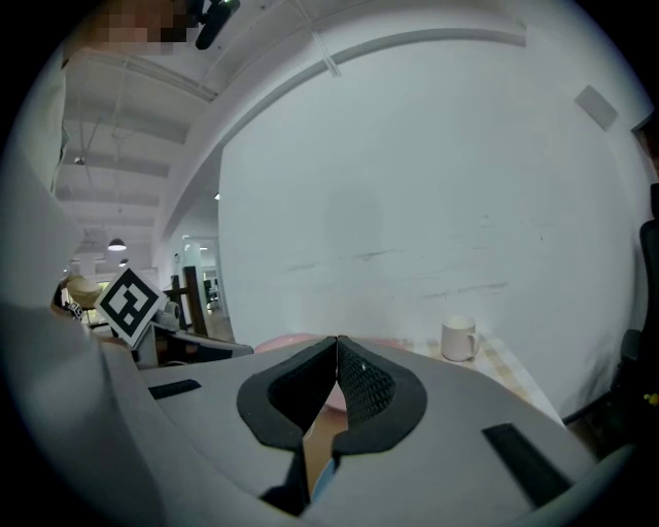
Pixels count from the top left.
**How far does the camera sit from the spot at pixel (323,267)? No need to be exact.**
57 cm

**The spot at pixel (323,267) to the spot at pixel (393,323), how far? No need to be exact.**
31 cm

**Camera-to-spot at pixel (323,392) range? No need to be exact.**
8 cm

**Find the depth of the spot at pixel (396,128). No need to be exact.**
43 cm

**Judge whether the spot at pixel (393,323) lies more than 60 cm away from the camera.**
No

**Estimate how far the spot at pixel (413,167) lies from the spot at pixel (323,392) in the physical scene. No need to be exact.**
57 cm

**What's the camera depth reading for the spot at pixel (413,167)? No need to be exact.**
42 cm

